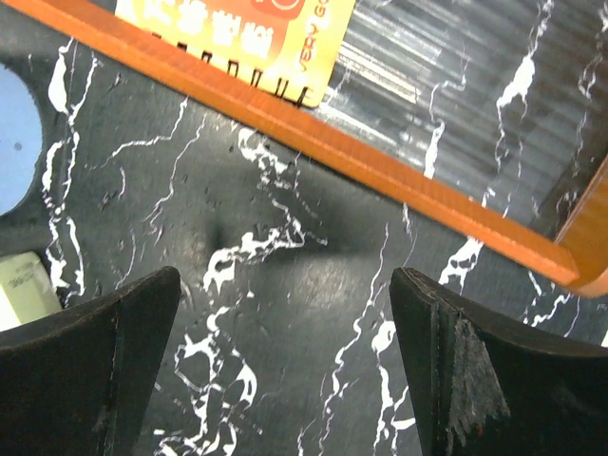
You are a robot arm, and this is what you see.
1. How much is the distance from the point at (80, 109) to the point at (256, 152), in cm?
Roughly 9.3 cm in a straight line.
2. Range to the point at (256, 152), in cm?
The point at (256, 152) sits about 20.1 cm away.
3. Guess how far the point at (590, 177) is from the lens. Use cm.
21.3 cm or so.
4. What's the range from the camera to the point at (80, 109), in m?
Estimated at 0.192 m.
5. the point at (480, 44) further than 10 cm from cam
yes
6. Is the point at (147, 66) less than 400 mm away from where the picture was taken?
yes
